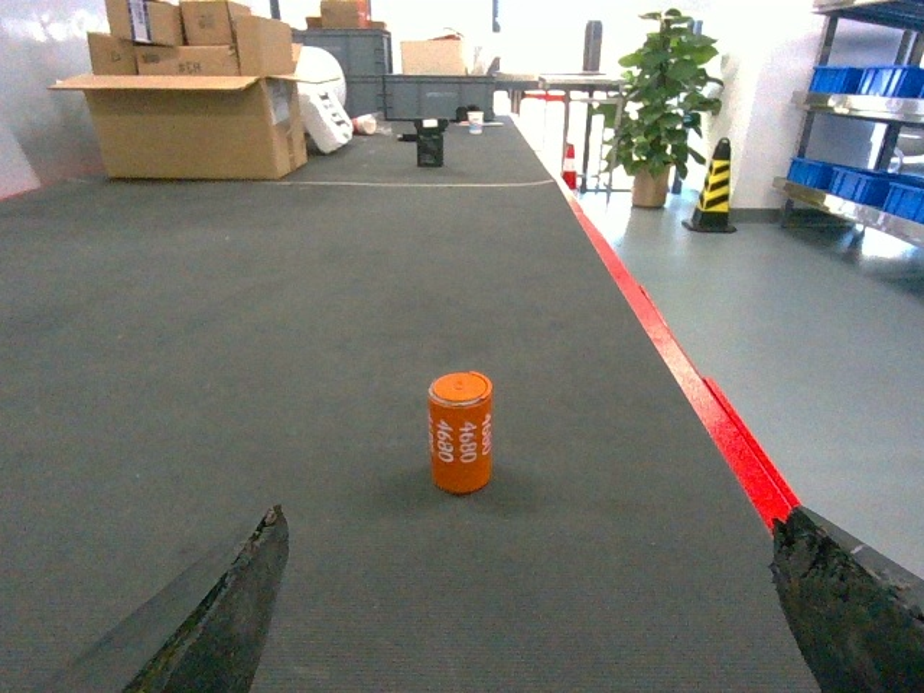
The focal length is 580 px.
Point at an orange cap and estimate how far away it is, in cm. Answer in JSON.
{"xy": [459, 430], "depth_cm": 39.4}
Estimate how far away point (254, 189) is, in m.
1.398
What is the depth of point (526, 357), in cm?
62.1
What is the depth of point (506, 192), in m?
1.363
